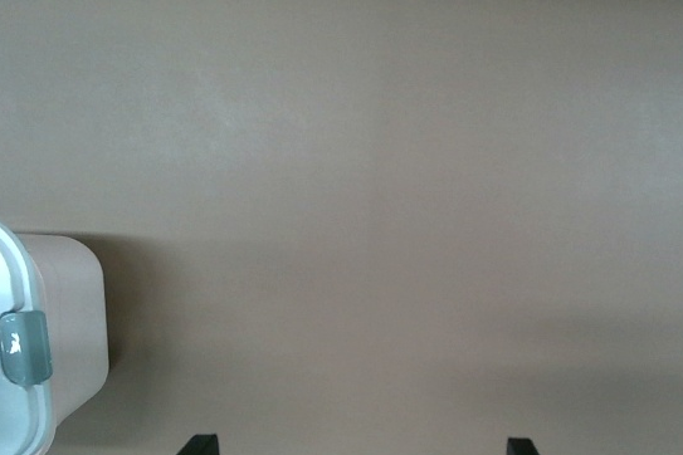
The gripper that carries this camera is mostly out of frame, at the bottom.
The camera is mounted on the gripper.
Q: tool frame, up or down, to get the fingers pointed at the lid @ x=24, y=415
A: down
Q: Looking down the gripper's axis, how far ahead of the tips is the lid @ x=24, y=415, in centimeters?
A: 25.9 cm
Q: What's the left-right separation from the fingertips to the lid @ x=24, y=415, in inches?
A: 12.7 in to the left
